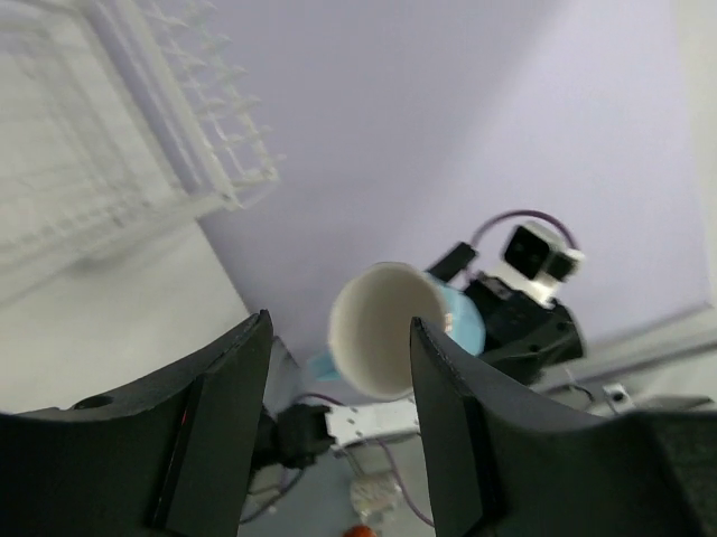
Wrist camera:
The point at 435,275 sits 37.6 cm from the camera.
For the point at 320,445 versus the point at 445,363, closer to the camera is the point at 445,363.
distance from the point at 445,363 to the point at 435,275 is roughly 28.0 cm
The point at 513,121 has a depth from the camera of 75.1 cm.
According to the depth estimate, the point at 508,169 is 78.5 cm from the camera.
